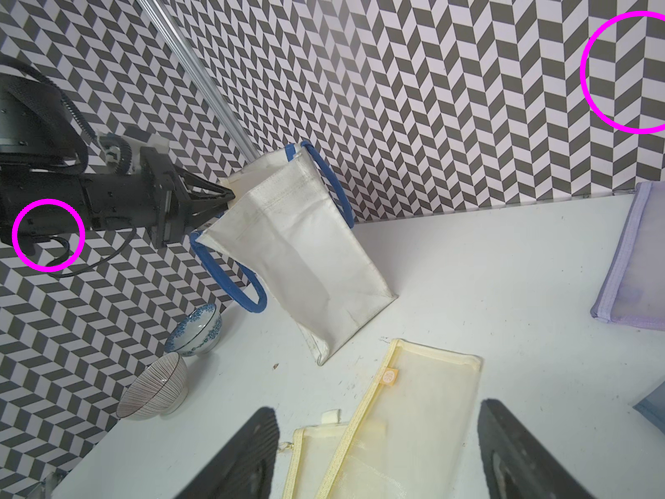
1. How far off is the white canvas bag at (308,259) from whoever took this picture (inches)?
Roughly 14.6 inches.
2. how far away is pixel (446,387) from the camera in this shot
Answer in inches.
Roughly 11.0 inches.
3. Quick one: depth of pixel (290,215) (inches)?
Roughly 14.0 inches.
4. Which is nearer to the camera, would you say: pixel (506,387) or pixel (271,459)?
Pixel (271,459).
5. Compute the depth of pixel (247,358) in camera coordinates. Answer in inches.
Roughly 19.8 inches.
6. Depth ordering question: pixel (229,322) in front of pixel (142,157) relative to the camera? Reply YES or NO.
NO.
